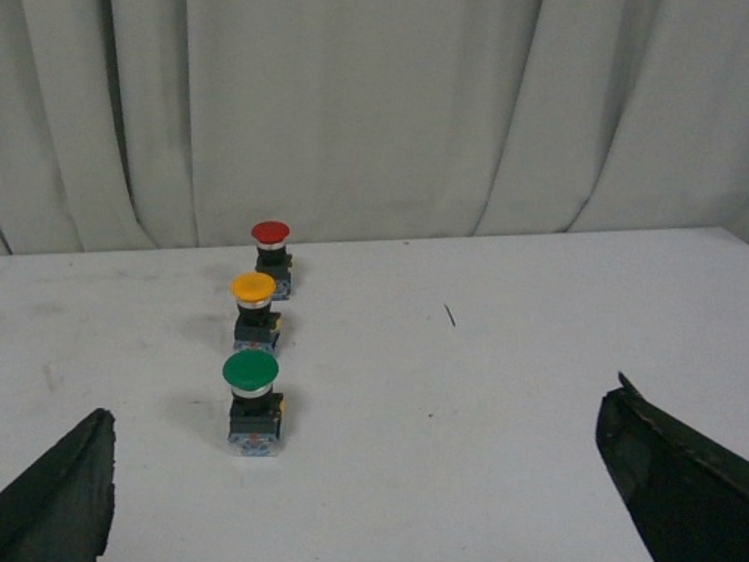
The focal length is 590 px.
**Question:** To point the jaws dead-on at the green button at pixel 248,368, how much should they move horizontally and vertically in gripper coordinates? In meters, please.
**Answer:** 0.035 m to the left, then 0.186 m down.

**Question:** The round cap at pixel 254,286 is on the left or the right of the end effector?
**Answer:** Left.

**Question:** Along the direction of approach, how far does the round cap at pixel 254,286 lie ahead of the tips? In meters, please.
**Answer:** 0.352 m.

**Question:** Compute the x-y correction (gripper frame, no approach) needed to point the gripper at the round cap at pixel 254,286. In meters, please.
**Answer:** 0.037 m to the left, then 0.186 m down.

